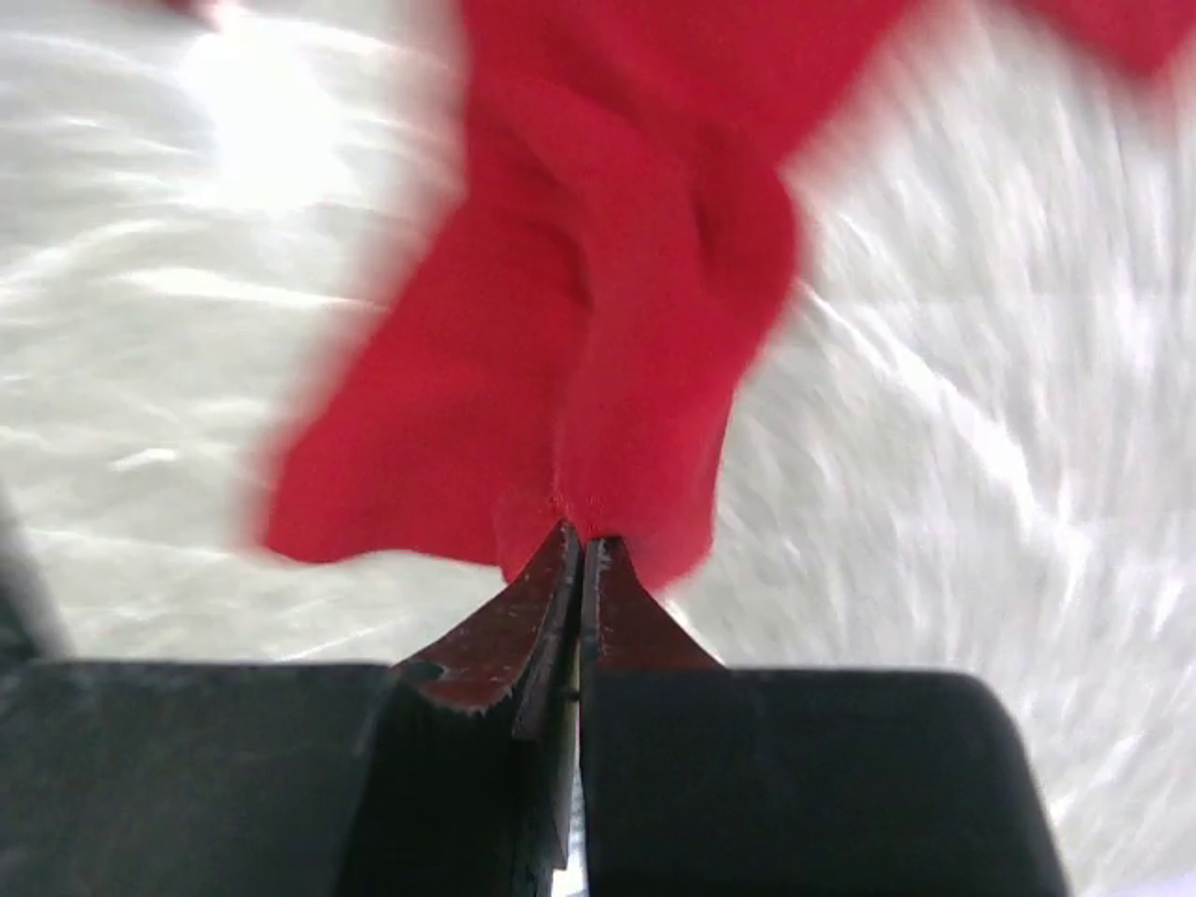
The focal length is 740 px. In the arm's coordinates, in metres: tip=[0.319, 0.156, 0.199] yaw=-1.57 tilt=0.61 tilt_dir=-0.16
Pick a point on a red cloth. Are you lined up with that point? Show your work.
Red cloth: at (546, 378)
Where the gripper would land, going straight down: (560, 376)
Offset right in the image ≈ -0.006 m
Offset up in the image ≈ -0.001 m
Image right, in the arm's axes = (cos(yaw), sin(yaw)) = (cos(-1.57), sin(-1.57)) = (0.001, -1.000)
Image up, in the arm's axes = (-sin(yaw), cos(yaw)) = (1.000, 0.001)
Move = offset right × image right + offset up × image up = -0.006 × (0.001, -1.000) + (-0.001) × (1.000, 0.001) = (-0.001, 0.006) m
Goal = tip + move = (0.319, 0.156) + (-0.001, 0.006) = (0.318, 0.162) m
Distance to move = √((-0.001)² + 0.006²) = 0.006 m
Lined up (within 0.02 m)? 0.006 < 0.02, so yes
